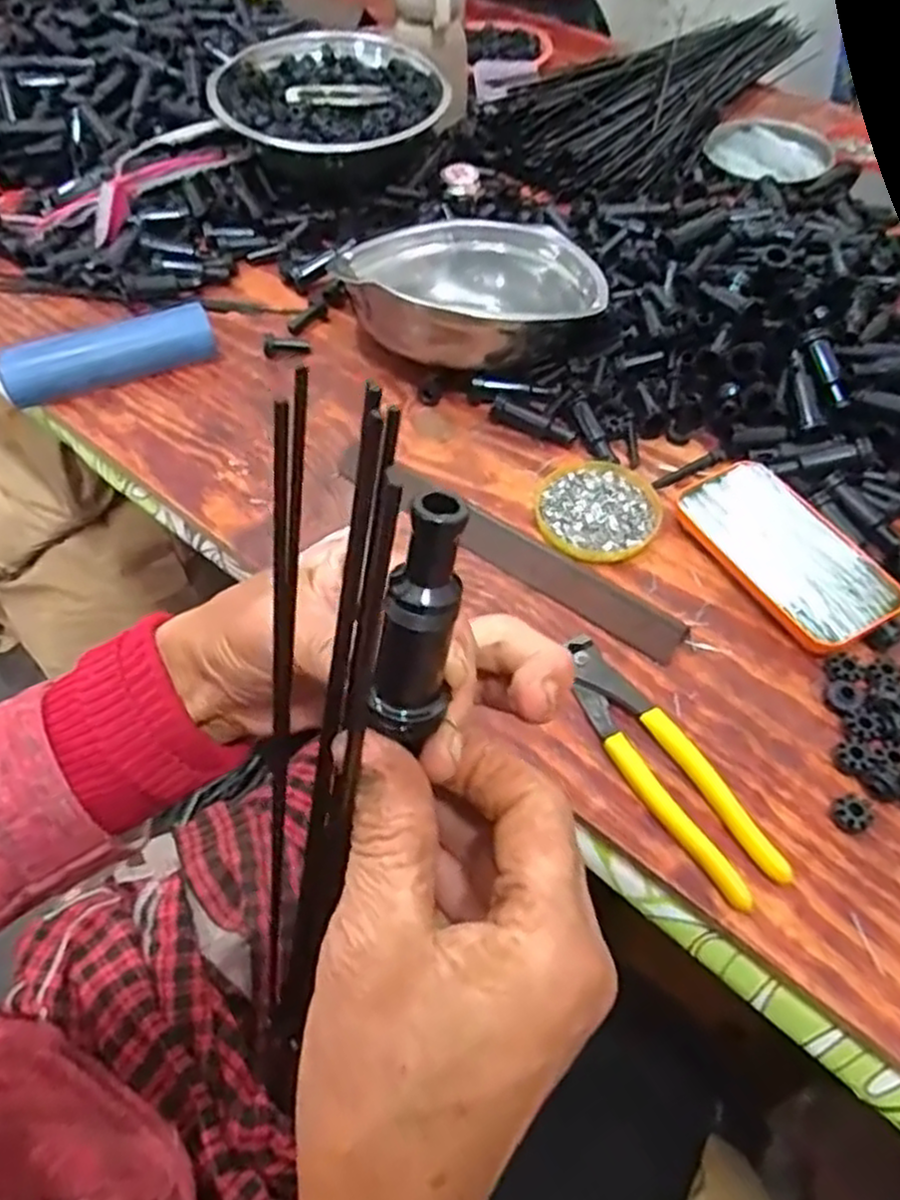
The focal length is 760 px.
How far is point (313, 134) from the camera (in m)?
0.714
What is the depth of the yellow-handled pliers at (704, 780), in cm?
41.8
